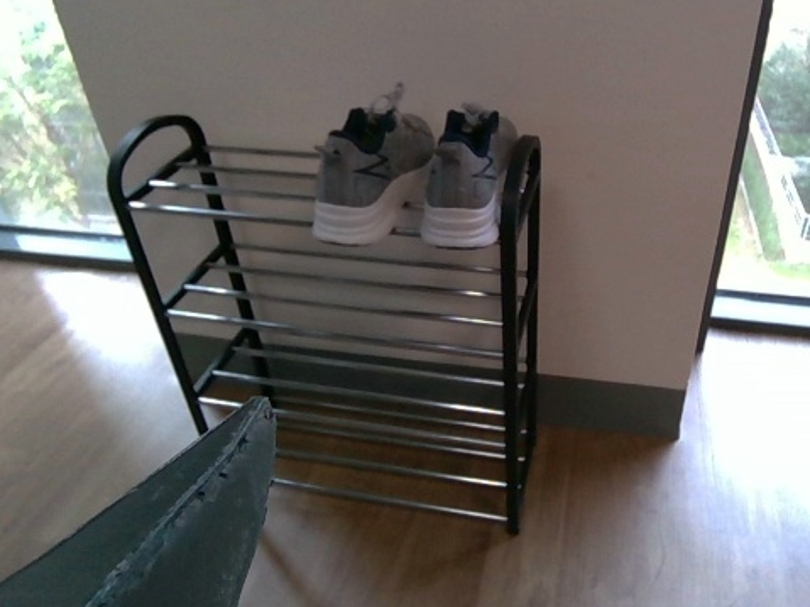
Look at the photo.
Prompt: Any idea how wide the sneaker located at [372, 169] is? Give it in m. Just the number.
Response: 0.100

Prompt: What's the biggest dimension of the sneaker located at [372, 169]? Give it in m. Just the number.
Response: 0.164

